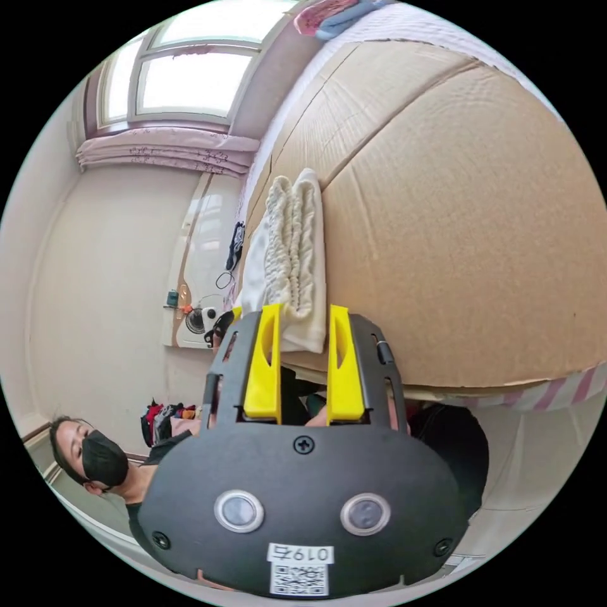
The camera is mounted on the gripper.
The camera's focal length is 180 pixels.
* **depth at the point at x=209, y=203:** 2.0m
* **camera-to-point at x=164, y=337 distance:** 1.6m
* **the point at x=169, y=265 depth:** 1.7m
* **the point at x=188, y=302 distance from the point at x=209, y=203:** 1.4m
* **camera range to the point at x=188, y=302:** 1.8m
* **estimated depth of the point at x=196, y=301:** 1.8m
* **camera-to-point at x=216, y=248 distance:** 2.0m
